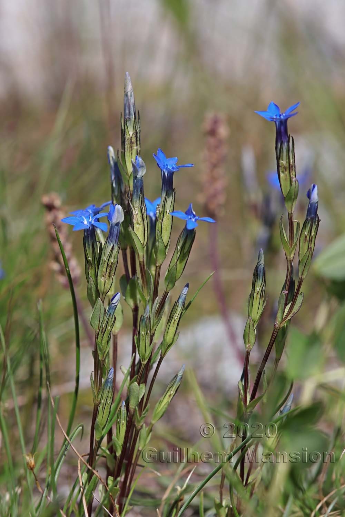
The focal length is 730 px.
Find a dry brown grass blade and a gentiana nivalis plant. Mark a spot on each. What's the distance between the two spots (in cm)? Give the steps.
Dry brown grass blade: pixel (75, 450), depth ≈ 16.0 cm
Gentiana nivalis plant: pixel (139, 296), depth ≈ 16.1 cm
Difference in the image plane ≈ 3.7 cm
Depth difference = 16.1 - 16.0 = 0.1 cm
Total distance = √(difference in the image plane² + depth difference²) = √(3.7² + 0.1²) = 3.7 cm
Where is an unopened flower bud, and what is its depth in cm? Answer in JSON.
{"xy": [130, 127], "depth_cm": 15.7}
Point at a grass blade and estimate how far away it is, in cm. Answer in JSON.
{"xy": [77, 335], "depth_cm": 16.3}
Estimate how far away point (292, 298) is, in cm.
15.8
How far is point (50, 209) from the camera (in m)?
0.211
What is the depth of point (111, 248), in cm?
14.9
